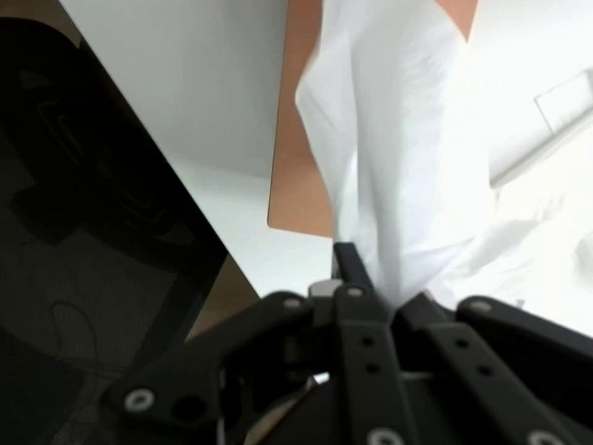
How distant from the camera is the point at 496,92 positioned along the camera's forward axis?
0.400m

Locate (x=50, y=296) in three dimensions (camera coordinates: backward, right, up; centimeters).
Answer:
(-54.9, -30.5, -9.2)

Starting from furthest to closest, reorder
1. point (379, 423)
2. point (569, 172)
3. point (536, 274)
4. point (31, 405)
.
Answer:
point (31, 405)
point (536, 274)
point (569, 172)
point (379, 423)

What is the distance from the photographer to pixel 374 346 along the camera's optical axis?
9.8cm

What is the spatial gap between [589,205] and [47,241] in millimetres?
589

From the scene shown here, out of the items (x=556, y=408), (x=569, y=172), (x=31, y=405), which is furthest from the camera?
(x=31, y=405)

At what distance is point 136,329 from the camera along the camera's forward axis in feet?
1.932

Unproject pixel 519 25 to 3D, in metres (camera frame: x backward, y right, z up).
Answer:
(-0.378, 0.180, 0.160)

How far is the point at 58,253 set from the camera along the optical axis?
55.5cm

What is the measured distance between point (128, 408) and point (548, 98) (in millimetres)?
420

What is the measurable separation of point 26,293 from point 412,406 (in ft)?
1.875

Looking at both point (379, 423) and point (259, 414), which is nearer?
point (379, 423)

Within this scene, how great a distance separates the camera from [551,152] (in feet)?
1.337

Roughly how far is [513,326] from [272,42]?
0.357 m

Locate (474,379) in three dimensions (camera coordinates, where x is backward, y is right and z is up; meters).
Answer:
(-0.088, 0.034, -0.030)

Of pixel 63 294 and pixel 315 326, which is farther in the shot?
pixel 63 294

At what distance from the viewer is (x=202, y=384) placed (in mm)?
90

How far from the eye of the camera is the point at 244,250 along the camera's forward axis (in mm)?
498

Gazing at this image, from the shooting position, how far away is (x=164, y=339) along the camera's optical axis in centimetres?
59.7

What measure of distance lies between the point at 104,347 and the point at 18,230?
0.591ft

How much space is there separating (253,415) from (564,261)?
0.429 m

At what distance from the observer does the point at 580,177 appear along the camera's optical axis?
0.412 m

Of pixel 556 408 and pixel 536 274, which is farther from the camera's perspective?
pixel 536 274
